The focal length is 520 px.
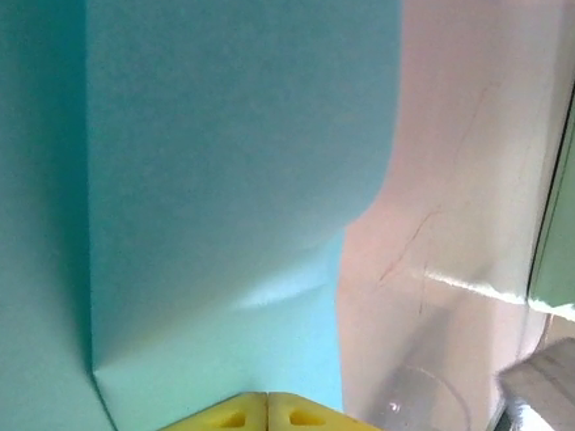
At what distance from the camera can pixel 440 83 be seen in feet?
0.471

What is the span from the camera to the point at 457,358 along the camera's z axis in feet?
0.810

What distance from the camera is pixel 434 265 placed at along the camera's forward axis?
0.178 metres

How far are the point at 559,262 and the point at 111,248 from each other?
0.376 m

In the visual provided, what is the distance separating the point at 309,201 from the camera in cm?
9.9

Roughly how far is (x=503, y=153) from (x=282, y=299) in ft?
0.535

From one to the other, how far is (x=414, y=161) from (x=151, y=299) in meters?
0.091

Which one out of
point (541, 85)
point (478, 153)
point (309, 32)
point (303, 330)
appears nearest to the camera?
point (309, 32)

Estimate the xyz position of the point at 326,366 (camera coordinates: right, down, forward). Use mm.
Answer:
(9, 36, 122)

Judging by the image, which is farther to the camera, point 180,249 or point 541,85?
point 541,85

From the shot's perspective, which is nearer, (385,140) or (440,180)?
(385,140)

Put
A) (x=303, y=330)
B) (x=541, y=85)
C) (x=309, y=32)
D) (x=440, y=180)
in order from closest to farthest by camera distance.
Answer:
(x=309, y=32), (x=303, y=330), (x=440, y=180), (x=541, y=85)

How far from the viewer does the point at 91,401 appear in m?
0.064

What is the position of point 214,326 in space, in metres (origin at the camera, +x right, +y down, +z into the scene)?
(-0.012, 0.018, 0.084)

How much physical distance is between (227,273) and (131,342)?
0.020 metres

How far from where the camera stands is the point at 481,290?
253 millimetres

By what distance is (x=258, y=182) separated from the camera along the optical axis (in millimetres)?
84

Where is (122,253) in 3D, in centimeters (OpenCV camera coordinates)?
(-2.1, 0.5, 6.3)

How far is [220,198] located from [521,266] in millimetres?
313

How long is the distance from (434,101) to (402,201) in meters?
0.029

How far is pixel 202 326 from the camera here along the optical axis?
0.082m

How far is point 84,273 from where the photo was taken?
59 millimetres

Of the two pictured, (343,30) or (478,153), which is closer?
(343,30)
